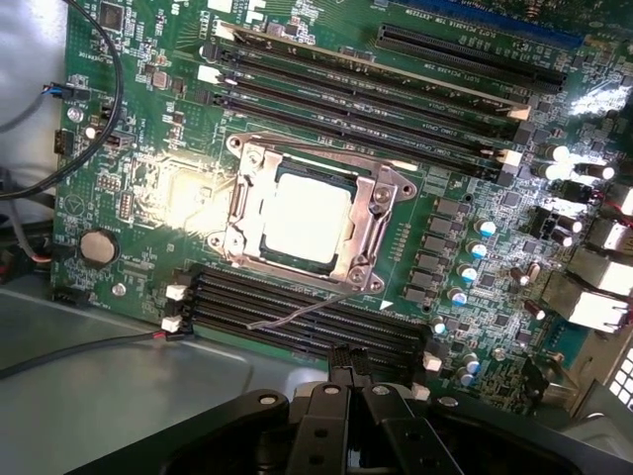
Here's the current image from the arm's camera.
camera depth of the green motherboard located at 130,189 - 22 centimeters
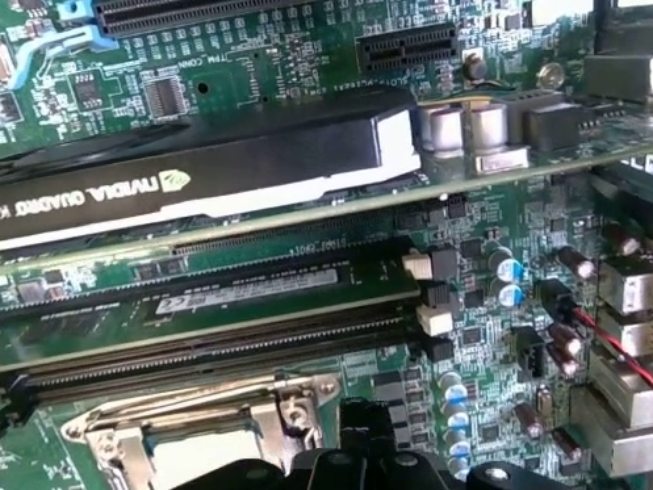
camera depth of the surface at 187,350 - 17 centimeters
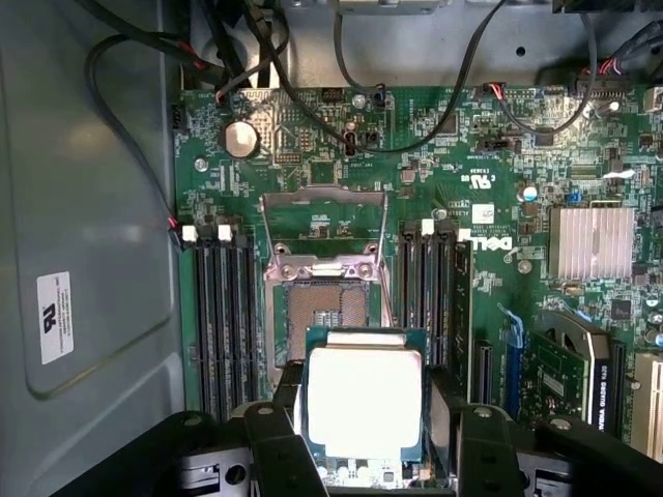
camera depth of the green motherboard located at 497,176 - 24 centimeters
